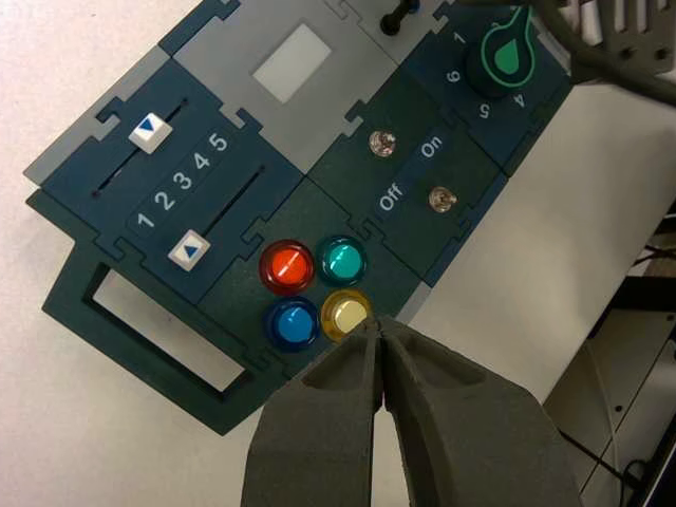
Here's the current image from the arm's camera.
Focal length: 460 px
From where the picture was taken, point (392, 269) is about 29 centimeters away.
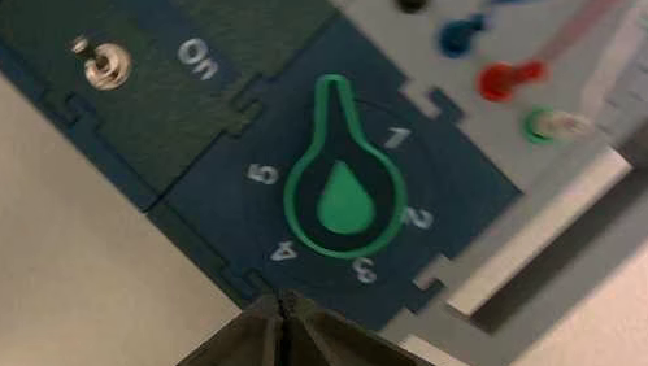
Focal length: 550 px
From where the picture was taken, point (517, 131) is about 22 centimeters away.
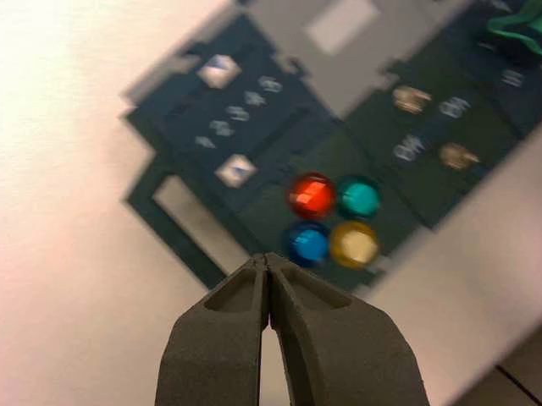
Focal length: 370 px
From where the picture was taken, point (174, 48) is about 32 centimeters away.
